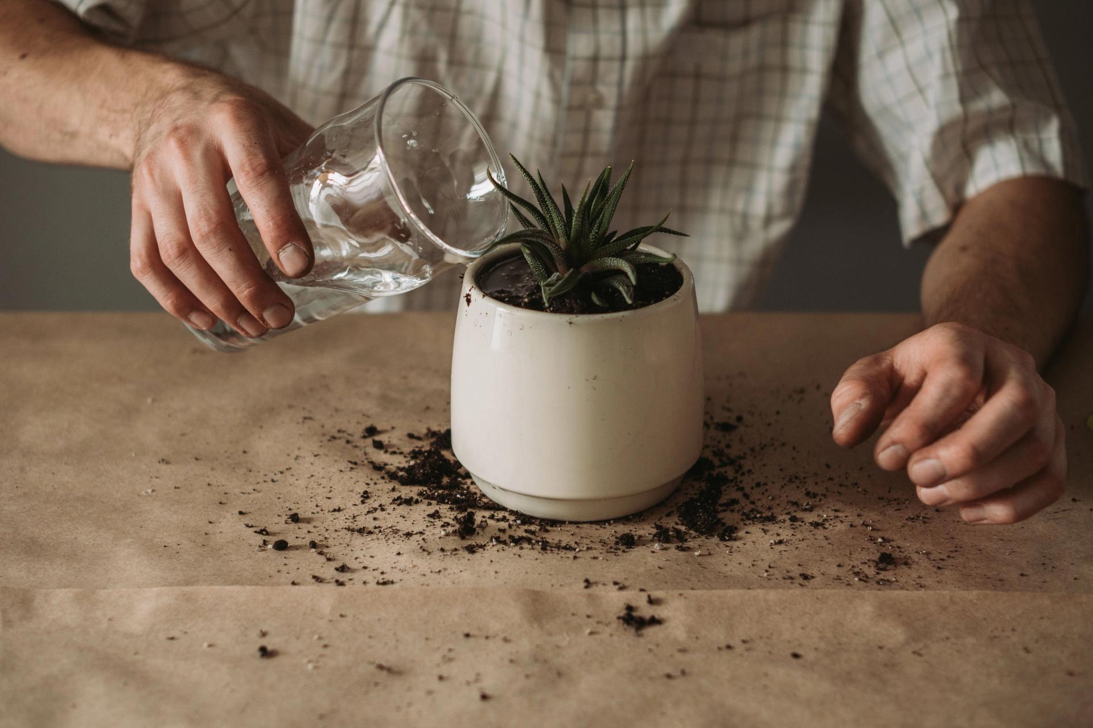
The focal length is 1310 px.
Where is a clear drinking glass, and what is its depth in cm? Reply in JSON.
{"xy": [382, 204], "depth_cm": 49.2}
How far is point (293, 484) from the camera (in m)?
0.57
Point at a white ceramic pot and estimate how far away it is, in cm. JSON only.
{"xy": [576, 401], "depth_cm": 49.8}
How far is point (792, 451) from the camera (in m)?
0.59
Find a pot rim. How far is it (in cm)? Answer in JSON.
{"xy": [596, 317], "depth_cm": 48.8}
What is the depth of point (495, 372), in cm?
50.6
